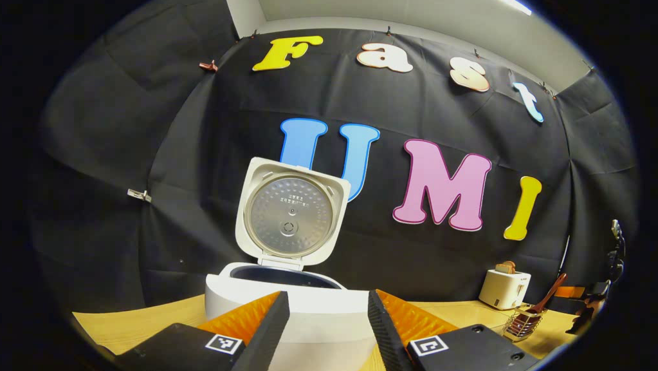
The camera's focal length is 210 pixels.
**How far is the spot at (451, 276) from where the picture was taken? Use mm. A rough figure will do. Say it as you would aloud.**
Five hundred ninety millimetres

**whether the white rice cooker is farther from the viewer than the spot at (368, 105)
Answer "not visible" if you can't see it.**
No

